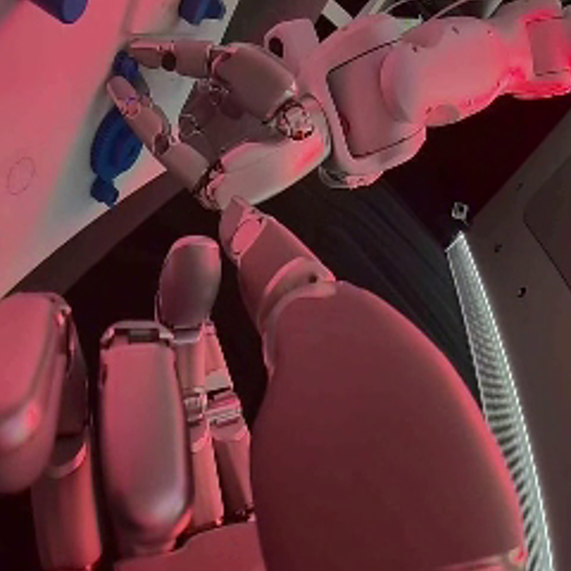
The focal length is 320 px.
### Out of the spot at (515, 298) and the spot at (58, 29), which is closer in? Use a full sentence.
Of the spot at (58, 29) and the spot at (515, 298), the one nearer the lens is the spot at (58, 29).

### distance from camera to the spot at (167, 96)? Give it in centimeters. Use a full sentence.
From the lens, the spot at (167, 96) is about 29.7 centimeters away.

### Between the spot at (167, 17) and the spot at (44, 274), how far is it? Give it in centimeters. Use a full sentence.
The actual distance between the spot at (44, 274) and the spot at (167, 17) is close to 21.7 centimeters.

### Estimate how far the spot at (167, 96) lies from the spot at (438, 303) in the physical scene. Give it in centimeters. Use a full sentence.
Measured point to point, the spot at (438, 303) and the spot at (167, 96) are 215.1 centimeters apart.

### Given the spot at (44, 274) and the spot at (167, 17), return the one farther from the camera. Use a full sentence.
Of the spot at (44, 274) and the spot at (167, 17), the more remote from the camera is the spot at (44, 274).

